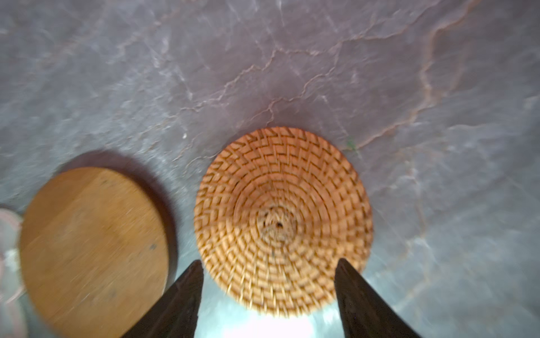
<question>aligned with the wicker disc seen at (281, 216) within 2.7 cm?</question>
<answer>yes</answer>
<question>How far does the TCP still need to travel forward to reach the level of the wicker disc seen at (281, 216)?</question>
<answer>about 2.9 cm</answer>
